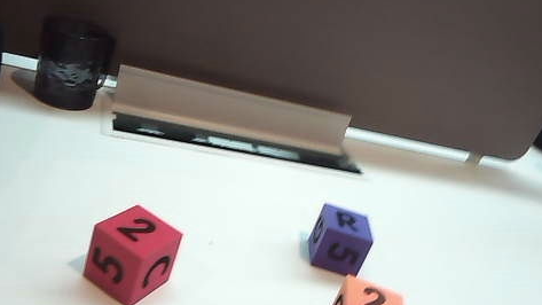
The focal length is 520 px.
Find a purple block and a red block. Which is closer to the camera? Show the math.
Purple block: at (339, 242), depth ≈ 52.3 cm
Red block: at (133, 249), depth ≈ 39.1 cm
Compare the depths: 39.1 < 52.3
Closer: red block
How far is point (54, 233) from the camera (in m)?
0.454
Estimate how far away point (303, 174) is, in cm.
72.3
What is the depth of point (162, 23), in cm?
72.2
